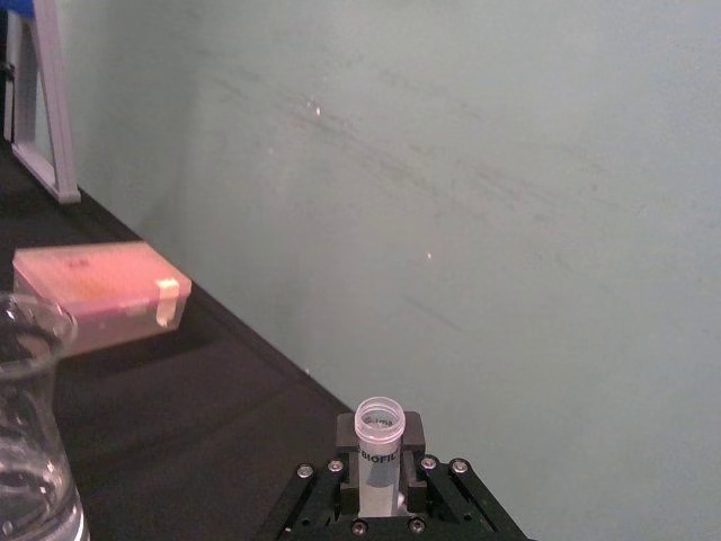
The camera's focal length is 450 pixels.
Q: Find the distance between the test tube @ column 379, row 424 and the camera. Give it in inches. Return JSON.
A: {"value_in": 5.9}
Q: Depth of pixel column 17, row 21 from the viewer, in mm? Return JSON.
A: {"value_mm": 504}
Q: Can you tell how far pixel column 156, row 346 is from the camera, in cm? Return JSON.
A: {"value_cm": 40.1}
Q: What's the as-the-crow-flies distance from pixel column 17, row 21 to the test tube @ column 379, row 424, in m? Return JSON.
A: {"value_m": 0.628}
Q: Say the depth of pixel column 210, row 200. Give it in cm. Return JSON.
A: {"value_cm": 98.3}
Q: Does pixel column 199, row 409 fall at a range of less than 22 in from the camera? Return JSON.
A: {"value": true}
